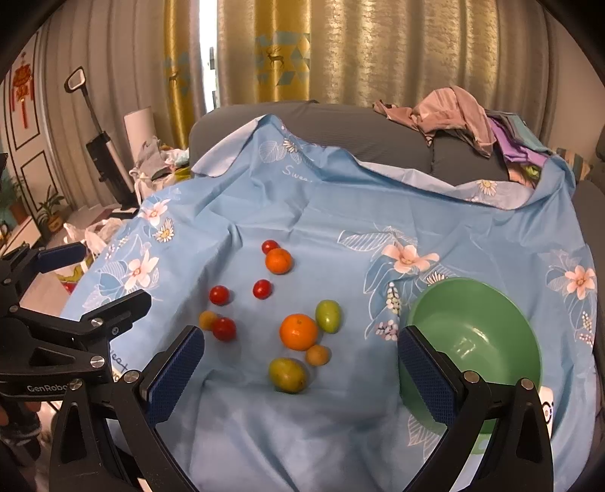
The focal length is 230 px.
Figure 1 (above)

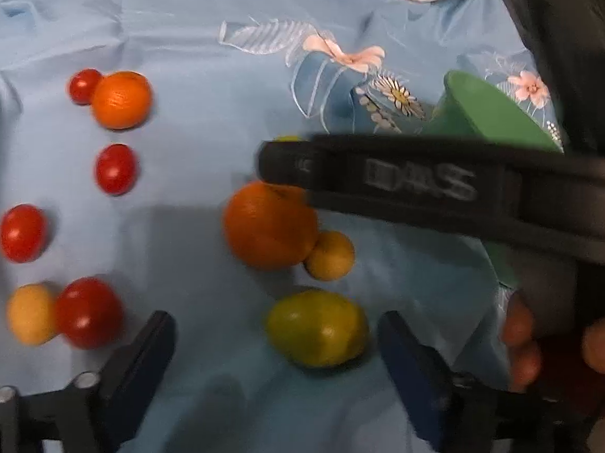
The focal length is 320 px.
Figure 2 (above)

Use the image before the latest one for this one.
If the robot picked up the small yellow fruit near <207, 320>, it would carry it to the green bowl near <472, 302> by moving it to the right in the frame.
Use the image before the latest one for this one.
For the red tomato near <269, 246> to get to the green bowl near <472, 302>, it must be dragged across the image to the right.
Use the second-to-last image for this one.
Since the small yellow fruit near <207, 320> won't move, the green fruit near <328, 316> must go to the left in the image to meet it.
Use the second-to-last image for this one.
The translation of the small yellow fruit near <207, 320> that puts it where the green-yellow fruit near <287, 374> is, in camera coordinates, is 0.107 m right, 0.039 m down and 0.061 m back.
